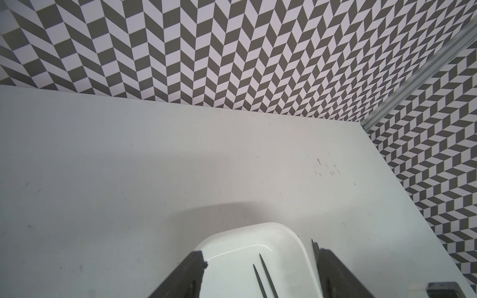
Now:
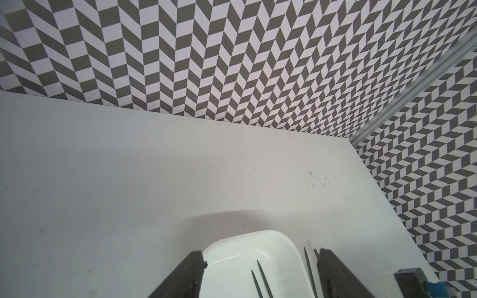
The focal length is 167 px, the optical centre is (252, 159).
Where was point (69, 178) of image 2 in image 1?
[59, 172]
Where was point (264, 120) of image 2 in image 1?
[267, 105]
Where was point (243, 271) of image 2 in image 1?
[244, 265]
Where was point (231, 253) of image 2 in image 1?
[231, 247]
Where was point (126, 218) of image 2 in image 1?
[119, 211]
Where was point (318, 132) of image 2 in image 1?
[326, 117]
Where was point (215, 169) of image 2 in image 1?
[214, 159]
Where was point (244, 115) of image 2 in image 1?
[244, 101]
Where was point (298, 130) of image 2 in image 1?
[304, 114]
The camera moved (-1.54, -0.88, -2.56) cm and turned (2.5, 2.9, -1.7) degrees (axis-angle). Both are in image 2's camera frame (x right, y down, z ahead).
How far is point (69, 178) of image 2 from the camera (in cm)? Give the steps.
Same point in image 1: (59, 172)
Lens distortion: small
With the camera's turn undone = (59, 172) rotated by (-2.5, -2.9, 1.7) degrees = (37, 174)
Parallax in x = 37 − 69 = -32 px
Pixels from centre = 37 − 252 = -215 px
Depth = (focal length × move right − pixels from centre × move ahead) / parallax = (167 × (-1.54) − (-215) × (-2.56)) / (-32) = (-257.18 − 550.4) / (-32) = -807.58 / (-32) = 25.2 cm
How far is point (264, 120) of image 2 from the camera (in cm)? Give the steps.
Same point in image 1: (267, 105)
Lens distortion: small
With the camera's turn undone = (267, 105) rotated by (-2.5, -2.9, 1.7) degrees = (260, 113)
Parallax in y = 113 − 120 = -7 px, too small to triangulate
Estimated depth ≈ 51.4 cm
